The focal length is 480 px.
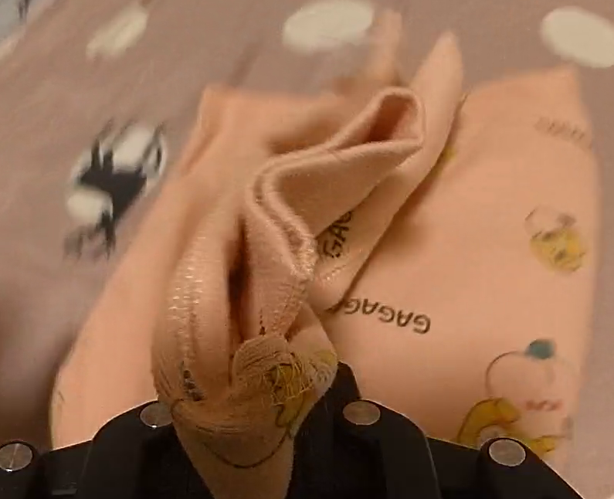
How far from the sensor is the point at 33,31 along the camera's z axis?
41.4cm

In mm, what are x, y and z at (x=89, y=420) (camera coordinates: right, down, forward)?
(-78, 65, 155)

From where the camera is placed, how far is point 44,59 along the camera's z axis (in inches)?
14.45

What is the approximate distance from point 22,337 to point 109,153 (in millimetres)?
128

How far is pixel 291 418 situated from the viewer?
8.3cm

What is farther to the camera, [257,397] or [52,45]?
[52,45]

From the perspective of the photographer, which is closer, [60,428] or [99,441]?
[99,441]

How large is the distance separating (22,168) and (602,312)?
13.76 inches

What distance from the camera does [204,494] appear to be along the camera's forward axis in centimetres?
7.5

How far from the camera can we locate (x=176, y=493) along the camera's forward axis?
0.244 feet

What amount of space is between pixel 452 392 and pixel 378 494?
63 mm

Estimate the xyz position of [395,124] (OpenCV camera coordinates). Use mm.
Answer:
(28, -38, 144)

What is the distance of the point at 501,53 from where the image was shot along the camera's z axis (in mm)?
267

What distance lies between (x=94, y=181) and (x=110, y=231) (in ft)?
0.151

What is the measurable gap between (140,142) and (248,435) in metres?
0.240

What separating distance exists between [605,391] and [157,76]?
328mm

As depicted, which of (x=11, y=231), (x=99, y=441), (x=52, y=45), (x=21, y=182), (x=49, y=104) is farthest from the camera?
(x=52, y=45)

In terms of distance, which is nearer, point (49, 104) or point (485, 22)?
point (485, 22)

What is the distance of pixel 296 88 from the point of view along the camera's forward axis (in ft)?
0.900

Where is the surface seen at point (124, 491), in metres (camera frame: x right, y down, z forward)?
(-0.026, 0.038, 0.062)

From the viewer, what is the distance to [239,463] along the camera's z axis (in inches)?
2.96

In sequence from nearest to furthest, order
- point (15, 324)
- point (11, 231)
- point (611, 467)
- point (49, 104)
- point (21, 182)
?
1. point (611, 467)
2. point (15, 324)
3. point (11, 231)
4. point (21, 182)
5. point (49, 104)

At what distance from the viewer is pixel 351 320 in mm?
142
